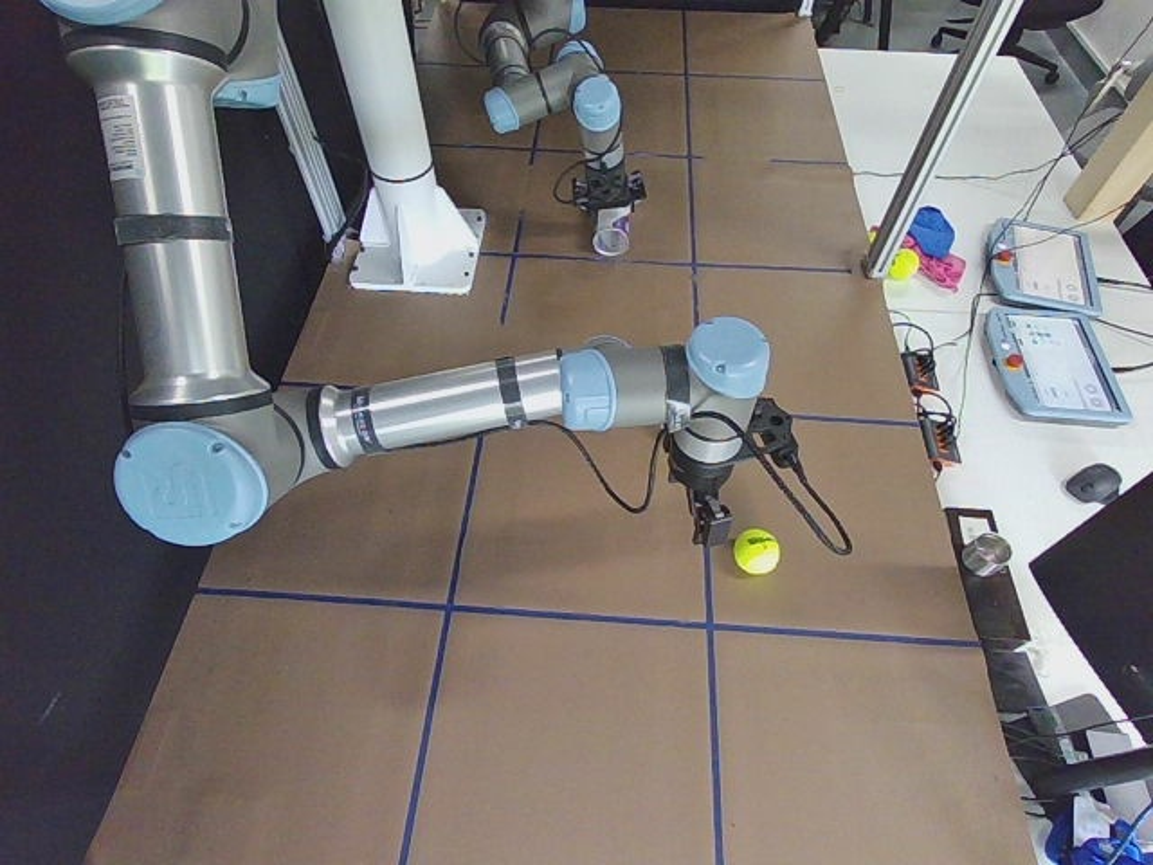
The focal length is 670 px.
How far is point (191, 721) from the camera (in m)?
0.930
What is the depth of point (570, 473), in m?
1.158
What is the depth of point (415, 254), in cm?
140.1
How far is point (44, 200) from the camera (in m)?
0.767
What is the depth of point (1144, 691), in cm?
87.0
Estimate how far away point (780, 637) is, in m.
0.994
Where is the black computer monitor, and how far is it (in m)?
(1098, 579), 0.891 m
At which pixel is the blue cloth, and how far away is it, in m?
(932, 231), 1.647 m
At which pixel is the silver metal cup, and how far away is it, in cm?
(988, 554), 108.3 cm
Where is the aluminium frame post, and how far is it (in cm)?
(930, 161), 120.1 cm
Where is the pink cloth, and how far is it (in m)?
(950, 269), 1.580 m
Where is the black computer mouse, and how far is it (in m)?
(1098, 483), 1.229 m
